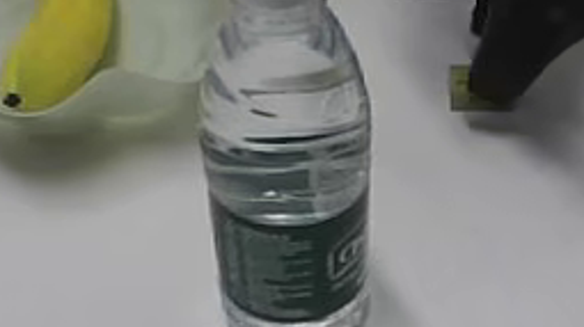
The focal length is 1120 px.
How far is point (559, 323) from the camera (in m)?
0.46
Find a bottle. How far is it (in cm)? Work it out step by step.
Pixel: (287, 106)
Edges: (202, 133), (369, 133)
Span in the image = 369 - 202 = 167 px
Physical span: about 5.5 cm
Depth = focal length * physical span / span in the image = 1120 * 5.5 / 167 = 36.9 cm
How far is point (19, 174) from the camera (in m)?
0.51
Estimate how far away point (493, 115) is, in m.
0.54
